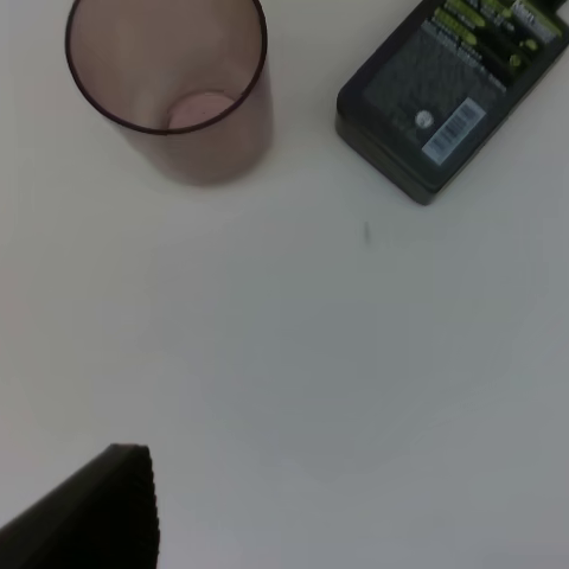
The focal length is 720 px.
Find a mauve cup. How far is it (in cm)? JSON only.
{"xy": [173, 70], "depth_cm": 32.4}
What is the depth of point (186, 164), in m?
0.29
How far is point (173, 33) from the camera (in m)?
0.30
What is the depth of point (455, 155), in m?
0.33
